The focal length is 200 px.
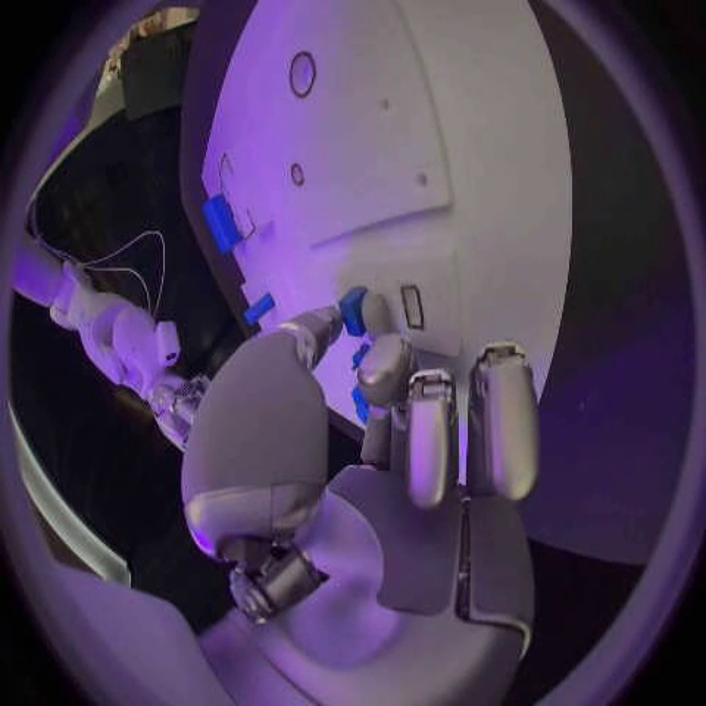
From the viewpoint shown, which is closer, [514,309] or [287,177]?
[514,309]

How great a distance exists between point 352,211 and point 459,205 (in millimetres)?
56

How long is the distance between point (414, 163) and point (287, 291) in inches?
6.73

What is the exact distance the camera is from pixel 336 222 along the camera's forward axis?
0.112 metres

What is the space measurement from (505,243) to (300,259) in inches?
5.87

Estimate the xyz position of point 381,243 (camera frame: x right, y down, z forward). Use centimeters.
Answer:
(1.5, -4.9, 10.7)

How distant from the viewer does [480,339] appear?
0.317 feet

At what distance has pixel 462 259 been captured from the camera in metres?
0.083

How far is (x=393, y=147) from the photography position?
0.069 m

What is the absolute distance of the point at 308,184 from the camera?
0.109 meters

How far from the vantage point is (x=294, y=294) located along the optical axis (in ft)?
0.654

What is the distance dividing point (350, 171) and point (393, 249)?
0.040 metres

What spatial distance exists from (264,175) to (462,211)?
149 mm

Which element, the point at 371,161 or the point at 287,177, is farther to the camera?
the point at 287,177

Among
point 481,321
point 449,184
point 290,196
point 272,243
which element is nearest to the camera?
point 449,184

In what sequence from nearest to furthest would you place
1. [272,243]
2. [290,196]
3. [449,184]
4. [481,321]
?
[449,184] → [481,321] → [290,196] → [272,243]

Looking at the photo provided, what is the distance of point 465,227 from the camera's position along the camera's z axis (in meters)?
0.074

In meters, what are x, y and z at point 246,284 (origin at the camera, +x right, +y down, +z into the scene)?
(-0.170, -0.085, 0.283)

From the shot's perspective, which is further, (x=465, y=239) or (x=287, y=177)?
(x=287, y=177)

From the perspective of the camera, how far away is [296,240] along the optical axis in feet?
0.504

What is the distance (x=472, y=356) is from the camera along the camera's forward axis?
0.345 ft

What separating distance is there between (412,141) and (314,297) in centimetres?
13.3

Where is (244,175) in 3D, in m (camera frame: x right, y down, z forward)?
(-0.099, -0.128, 0.140)
